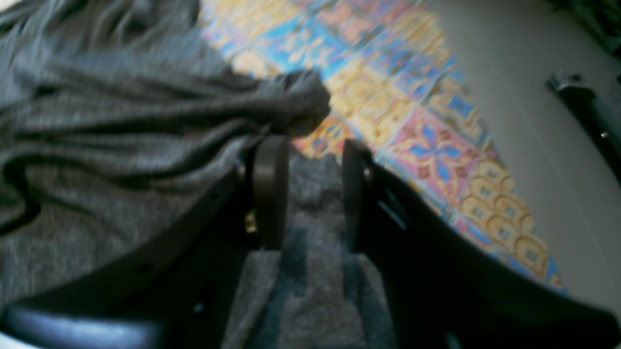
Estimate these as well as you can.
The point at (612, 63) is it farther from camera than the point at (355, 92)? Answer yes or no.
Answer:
yes
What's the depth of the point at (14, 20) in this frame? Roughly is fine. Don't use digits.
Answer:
twenty-two centimetres
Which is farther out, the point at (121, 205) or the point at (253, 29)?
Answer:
the point at (253, 29)
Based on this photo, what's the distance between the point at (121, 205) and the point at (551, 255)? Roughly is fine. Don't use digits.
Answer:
thirty-five centimetres
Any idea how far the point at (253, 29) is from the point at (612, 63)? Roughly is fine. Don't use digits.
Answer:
seventy-two centimetres
